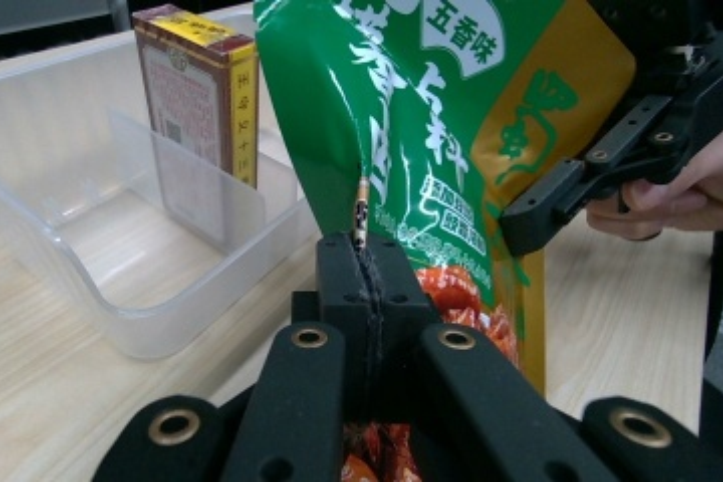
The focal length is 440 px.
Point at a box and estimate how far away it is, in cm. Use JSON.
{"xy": [47, 141], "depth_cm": 24.6}
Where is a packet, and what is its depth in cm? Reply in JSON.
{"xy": [428, 125], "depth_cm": 15.1}
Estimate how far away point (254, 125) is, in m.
0.219
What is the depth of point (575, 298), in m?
0.277
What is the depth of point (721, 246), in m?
0.328
